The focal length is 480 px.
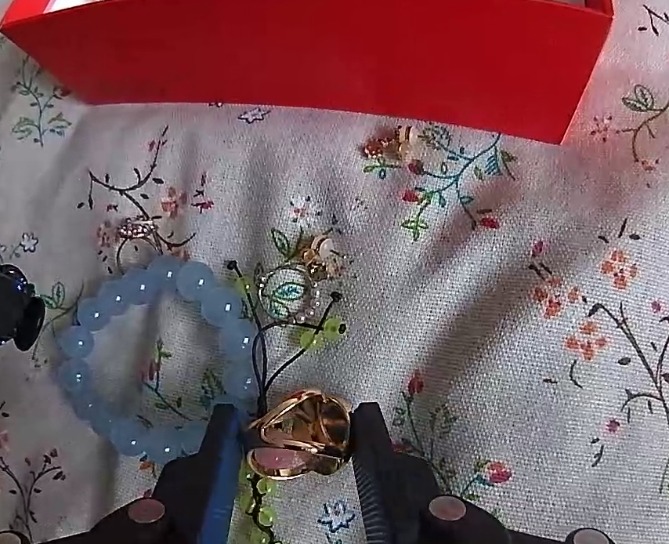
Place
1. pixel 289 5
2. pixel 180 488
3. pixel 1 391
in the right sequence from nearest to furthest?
pixel 180 488
pixel 289 5
pixel 1 391

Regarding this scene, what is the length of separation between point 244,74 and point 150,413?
0.108 metres

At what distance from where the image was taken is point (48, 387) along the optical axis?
5.75 inches

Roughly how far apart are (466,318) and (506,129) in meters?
0.056

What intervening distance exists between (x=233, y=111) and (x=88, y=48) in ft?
0.179

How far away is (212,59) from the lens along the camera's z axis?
13.0cm

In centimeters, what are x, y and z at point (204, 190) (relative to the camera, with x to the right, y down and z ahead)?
(-4.1, -2.6, 14.9)

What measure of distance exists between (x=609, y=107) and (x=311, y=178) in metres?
0.097

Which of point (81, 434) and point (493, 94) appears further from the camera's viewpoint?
point (81, 434)

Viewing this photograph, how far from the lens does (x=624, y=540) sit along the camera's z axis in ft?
0.317

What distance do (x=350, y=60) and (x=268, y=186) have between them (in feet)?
0.151

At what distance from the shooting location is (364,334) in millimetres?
130

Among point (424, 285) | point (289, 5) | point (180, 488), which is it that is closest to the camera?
point (180, 488)

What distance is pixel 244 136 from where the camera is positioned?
0.489 ft

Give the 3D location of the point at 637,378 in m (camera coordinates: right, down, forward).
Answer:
(0.082, 0.027, 0.109)

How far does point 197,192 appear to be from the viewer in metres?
0.150

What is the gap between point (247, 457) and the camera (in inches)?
4.55

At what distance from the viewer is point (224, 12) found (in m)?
0.108

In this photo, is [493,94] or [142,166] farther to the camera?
[142,166]

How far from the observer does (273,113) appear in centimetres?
14.9

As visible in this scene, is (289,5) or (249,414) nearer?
(289,5)

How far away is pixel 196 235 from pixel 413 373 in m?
0.078

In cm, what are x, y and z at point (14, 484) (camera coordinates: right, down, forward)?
(-11.9, 7.9, 13.9)
